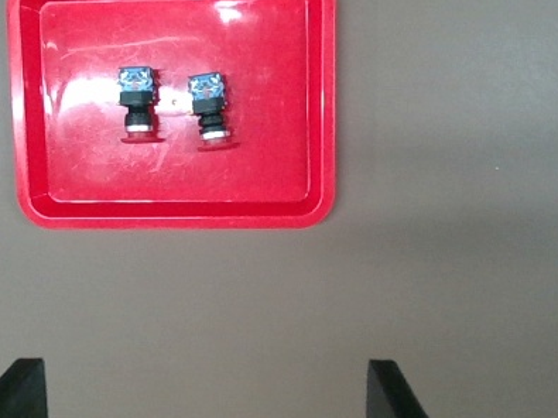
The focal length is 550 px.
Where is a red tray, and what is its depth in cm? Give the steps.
Position in the image: (254, 24)
Endpoints: (13, 99), (333, 95)
Size in pixels = √((333 - 13)² + (99 - 95)²) = 320 px
Actual size ≈ 33.0 cm
Distance from the camera = focal length · actual size / size in pixels = 550 · 33.0 / 320 = 56.7 cm
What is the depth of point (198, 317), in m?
0.61
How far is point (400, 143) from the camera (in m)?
0.58
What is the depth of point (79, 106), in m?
0.59
